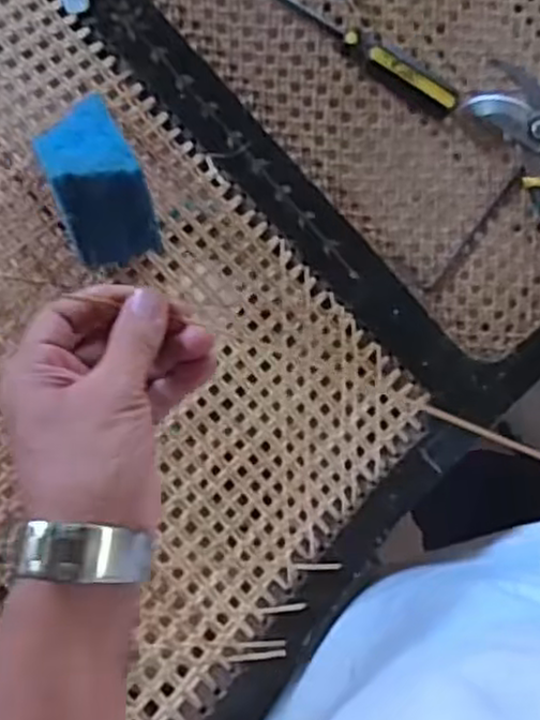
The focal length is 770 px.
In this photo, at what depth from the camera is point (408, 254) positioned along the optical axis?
53.5cm

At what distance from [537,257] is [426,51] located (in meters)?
0.163

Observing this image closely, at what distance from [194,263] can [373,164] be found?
5.68 inches

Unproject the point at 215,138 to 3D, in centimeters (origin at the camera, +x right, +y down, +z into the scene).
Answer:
(-3.7, -15.3, 53.0)

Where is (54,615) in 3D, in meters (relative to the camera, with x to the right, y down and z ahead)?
(-0.088, 0.105, 0.318)

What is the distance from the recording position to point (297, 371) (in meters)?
0.519

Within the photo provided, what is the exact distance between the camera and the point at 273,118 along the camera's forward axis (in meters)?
0.531

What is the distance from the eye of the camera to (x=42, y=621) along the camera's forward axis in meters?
0.317

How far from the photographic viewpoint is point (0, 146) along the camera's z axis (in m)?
0.481

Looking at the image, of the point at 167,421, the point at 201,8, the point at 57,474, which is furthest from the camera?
the point at 201,8

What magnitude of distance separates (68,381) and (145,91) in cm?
25.3

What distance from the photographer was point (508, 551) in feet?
1.807

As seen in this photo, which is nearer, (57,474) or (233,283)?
(57,474)

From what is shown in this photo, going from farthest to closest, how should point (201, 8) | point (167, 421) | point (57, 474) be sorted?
point (201, 8)
point (167, 421)
point (57, 474)

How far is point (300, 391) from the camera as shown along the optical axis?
1.698 feet

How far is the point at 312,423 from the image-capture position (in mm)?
518

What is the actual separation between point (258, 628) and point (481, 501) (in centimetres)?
36.7

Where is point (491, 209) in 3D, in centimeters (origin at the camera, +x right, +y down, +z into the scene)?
(15.6, -10.6, 53.4)

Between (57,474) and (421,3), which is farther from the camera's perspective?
(421,3)

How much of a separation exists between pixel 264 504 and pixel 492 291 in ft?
0.717

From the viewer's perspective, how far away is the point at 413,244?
1.752ft

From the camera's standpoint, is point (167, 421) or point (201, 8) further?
point (201, 8)

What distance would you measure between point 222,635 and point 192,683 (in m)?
0.031
